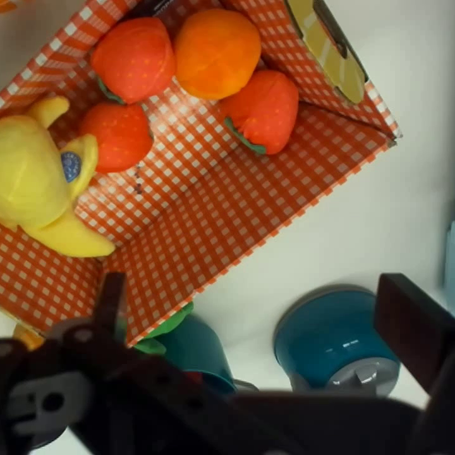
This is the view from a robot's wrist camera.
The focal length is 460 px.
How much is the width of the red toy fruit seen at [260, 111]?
Around 51 mm

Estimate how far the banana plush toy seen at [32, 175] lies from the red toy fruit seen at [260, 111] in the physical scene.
Around 155 mm

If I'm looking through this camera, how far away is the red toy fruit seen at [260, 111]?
Around 309 mm

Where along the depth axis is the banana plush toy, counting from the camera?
Around 251 mm

